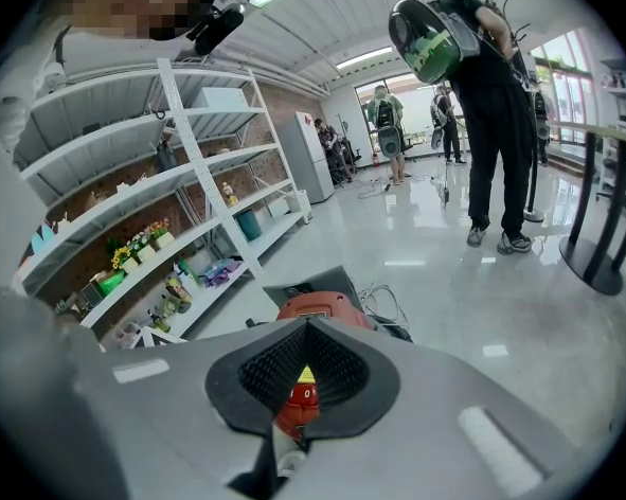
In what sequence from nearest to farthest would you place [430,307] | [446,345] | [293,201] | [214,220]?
[446,345], [430,307], [214,220], [293,201]

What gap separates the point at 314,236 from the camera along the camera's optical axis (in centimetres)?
164.0

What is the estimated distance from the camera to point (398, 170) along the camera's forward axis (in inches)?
87.21

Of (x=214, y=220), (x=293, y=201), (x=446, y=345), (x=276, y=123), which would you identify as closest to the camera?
(x=446, y=345)

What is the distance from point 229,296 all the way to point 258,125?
8.243 feet

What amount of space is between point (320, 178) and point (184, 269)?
2271 mm

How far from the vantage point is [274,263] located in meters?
1.433

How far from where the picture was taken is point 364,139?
13.260 feet

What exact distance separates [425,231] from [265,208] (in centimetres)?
193.8

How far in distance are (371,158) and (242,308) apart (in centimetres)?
513.6

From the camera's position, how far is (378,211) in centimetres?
164.2

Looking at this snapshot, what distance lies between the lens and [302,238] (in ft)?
5.563

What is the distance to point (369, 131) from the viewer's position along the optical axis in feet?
12.791

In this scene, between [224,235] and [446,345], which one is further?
[224,235]

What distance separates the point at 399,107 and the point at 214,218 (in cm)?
272.5

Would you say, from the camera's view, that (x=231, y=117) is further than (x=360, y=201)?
No

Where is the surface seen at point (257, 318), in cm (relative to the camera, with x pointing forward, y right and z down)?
(91.1, -33.6, 42.1)

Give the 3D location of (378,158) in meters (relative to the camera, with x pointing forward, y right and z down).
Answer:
(4.272, 2.012, -2.781)

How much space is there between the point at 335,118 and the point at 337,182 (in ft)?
7.683

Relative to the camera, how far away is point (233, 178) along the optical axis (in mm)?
1775

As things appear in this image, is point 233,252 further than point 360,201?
No

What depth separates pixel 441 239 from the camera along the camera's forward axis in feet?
3.073

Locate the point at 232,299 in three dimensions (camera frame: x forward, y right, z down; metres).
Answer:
(1.158, -0.635, 0.393)
